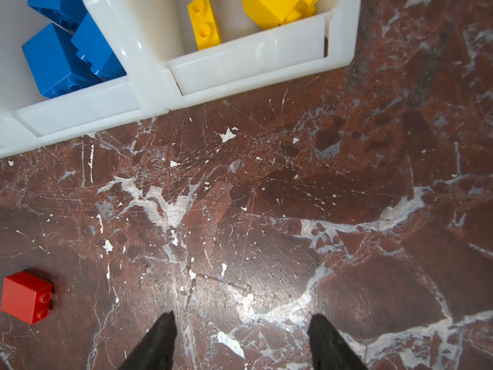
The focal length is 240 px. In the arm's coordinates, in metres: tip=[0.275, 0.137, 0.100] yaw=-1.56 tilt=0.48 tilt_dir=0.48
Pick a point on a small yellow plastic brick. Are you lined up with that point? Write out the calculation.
Small yellow plastic brick: pixel (206, 32)
Where the gripper would land: (264, 251)
Error right in the picture: about -0.034 m
Error up in the picture: about 0.144 m
Picture right, in the arm's axes = (cos(yaw), sin(yaw)) = (cos(-1.56), sin(-1.56)) = (0.011, -1.000)
Picture up, in the arm's axes = (-sin(yaw), cos(yaw)) = (1.000, 0.011)
Move = error right * picture right + error up * picture up = -0.034 * (0.011, -1.000) + 0.144 * (1.000, 0.011) = (0.144, 0.036) m
Target = tip + move = (0.275, 0.137) + (0.144, 0.036) = (0.419, 0.173) m
Distance to move = sqrt(0.144^2 + 0.036^2) = 0.148 m
Lined up (within 0.02 m)? 0.148 >= 0.02, so no
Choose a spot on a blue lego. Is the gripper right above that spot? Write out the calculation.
Blue lego: pixel (61, 73)
Where the gripper would land: (264, 251)
Error right in the picture: about -0.142 m
Error up in the picture: about 0.125 m
Picture right, in the arm's axes = (cos(yaw), sin(yaw)) = (cos(-1.56), sin(-1.56)) = (0.011, -1.000)
Picture up, in the arm's axes = (-sin(yaw), cos(yaw)) = (1.000, 0.011)
Move = error right * picture right + error up * picture up = -0.142 * (0.011, -1.000) + 0.125 * (1.000, 0.011) = (0.123, 0.143) m
Target = tip + move = (0.275, 0.137) + (0.123, 0.143) = (0.398, 0.280) m
Distance to move = sqrt(0.123^2 + 0.143^2) = 0.189 m
Lined up (within 0.02 m)? 0.189 >= 0.02, so no
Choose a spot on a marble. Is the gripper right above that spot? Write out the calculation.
Marble: pixel (384, 205)
Where the gripper would land: (264, 251)
Error right in the picture: about 0.084 m
Error up in the picture: about 0.035 m
Picture right, in the arm's axes = (cos(yaw), sin(yaw)) = (cos(-1.56), sin(-1.56)) = (0.011, -1.000)
Picture up, in the arm's axes = (-sin(yaw), cos(yaw)) = (1.000, 0.011)
Move = error right * picture right + error up * picture up = 0.084 * (0.011, -1.000) + 0.035 * (1.000, 0.011) = (0.036, -0.084) m
Target = tip + move = (0.275, 0.137) + (0.036, -0.084) = (0.311, 0.053) m
Distance to move = sqrt(0.036^2 + (-0.084)^2) = 0.091 m
Lined up (within 0.02 m)? 0.091 >= 0.02, so no
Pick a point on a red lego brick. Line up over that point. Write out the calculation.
Red lego brick: pixel (26, 291)
Where the gripper would land: (264, 251)
Error right in the picture: about -0.214 m
Error up in the picture: about -0.042 m
Picture right, in the arm's axes = (cos(yaw), sin(yaw)) = (cos(-1.56), sin(-1.56)) = (0.011, -1.000)
Picture up, in the arm's axes = (-sin(yaw), cos(yaw)) = (1.000, 0.011)
Move = error right * picture right + error up * picture up = -0.214 * (0.011, -1.000) + (-0.042) * (1.000, 0.011) = (-0.044, 0.214) m
Target = tip + move = (0.275, 0.137) + (-0.044, 0.214) = (0.231, 0.351) m
Distance to move = sqrt((-0.044)^2 + 0.214^2) = 0.218 m
Already lined up (within 0.02 m)? 0.218 >= 0.02, so no
